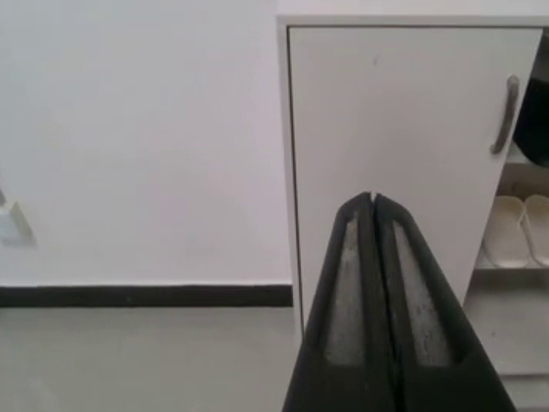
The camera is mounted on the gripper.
**Question:** Tell me the distance between the spot at [22, 218] and the metal handle at pixel [508, 114].
**Answer:** ~1.005 m.

**Question:** depth from camera for the metal handle at pixel [508, 114]
**Answer:** ~0.570 m.

**Question:** Depth estimate for the spot at [279, 347], please.
**Answer:** ~1.203 m.

**Question:** Estimate the camera's range to the spot at [22, 218].
**Answer:** ~1.149 m.

**Question:** Estimate how far from the lens the spot at [156, 241] is.
**Answer:** ~1.177 m.

**Question:** Estimate how far from the lens the spot at [142, 360] is.
**Answer:** ~1.208 m.

